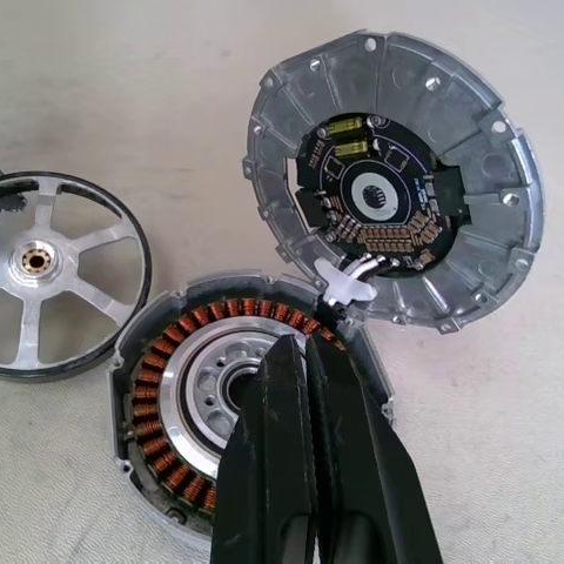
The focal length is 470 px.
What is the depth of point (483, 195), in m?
0.111
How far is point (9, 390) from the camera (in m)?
0.167
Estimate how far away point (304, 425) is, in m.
0.069
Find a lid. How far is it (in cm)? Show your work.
Pixel: (411, 199)
Edges: (332, 41), (461, 326)
Size in the image = √((461 - 332)² + (326 - 41)²) = 313 px
True size ≈ 8.7 cm
Distance = focal length · true size / size in the image = 470 · 8.7 / 313 = 13.1 cm
